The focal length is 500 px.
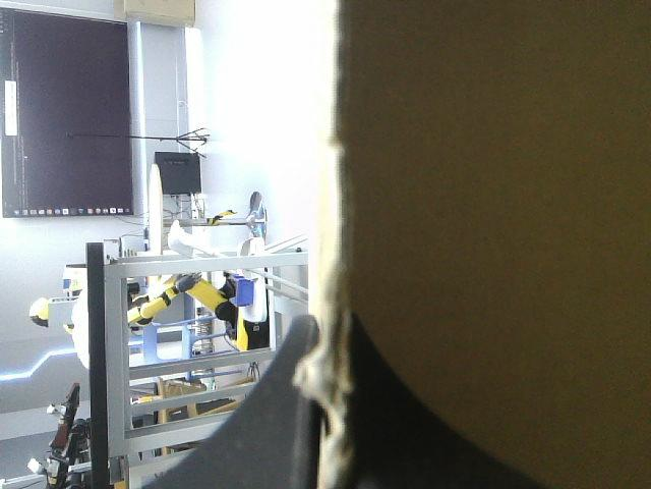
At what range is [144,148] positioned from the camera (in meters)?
5.112

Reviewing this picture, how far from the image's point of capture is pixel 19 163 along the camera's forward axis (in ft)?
15.560

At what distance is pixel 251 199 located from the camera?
12.859 ft

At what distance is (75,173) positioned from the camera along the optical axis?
489.1 cm

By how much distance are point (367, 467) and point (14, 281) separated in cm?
537.5

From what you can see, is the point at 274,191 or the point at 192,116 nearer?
the point at 274,191

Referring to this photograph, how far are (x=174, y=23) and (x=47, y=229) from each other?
95.85 inches

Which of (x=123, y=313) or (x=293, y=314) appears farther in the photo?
(x=293, y=314)

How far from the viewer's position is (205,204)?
5.072 meters

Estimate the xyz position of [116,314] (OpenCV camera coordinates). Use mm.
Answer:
(-639, 297, 1581)

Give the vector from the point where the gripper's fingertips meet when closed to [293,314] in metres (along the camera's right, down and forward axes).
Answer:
(-0.184, 0.593, 3.183)

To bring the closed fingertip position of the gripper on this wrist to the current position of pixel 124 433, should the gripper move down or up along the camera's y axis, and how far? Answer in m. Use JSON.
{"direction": "down", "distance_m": 0.626}

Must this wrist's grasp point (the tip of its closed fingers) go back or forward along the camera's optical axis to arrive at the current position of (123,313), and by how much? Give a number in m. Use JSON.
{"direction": "forward", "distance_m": 1.500}

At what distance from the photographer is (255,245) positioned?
2774 mm

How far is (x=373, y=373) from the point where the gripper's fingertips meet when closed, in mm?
33

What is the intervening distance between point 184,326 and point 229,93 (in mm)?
2166

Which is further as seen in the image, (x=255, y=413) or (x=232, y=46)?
(x=232, y=46)

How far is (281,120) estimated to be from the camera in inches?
134.02

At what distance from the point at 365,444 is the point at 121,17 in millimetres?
5861

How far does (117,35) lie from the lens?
5.130 meters

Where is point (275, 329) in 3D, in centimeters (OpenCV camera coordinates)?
(-32.2, 77.1, 351.6)

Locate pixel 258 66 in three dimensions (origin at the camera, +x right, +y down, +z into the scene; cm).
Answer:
(-46.7, -114.3, 377.7)

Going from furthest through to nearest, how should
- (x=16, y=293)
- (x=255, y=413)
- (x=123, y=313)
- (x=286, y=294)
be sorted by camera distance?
(x=16, y=293)
(x=286, y=294)
(x=123, y=313)
(x=255, y=413)

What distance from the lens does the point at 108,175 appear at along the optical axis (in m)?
4.982

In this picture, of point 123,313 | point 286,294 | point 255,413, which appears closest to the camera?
point 255,413

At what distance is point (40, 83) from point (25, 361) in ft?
8.518

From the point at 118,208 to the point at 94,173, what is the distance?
0.403m
